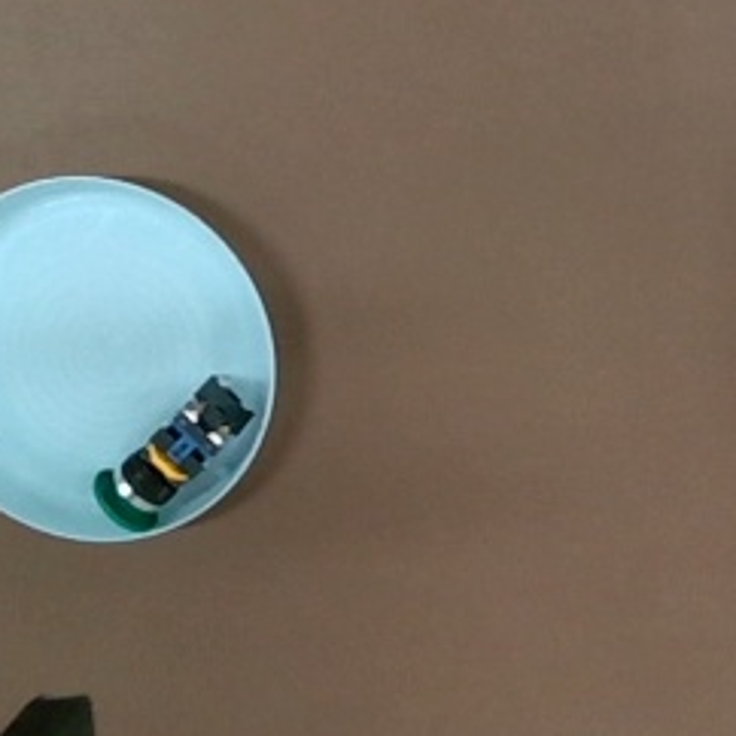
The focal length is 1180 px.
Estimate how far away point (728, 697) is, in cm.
60.4
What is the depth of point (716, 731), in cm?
60.7
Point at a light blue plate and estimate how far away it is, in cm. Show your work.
Position in the image: (74, 311)
Endpoints: (92, 177), (92, 539)
Size in pixels = 539 - 177 = 362 px
True size ≈ 18.3 cm
Depth = focal length · true size / size in pixels = 1180 · 18.3 / 362 = 59.7 cm
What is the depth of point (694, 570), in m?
0.595
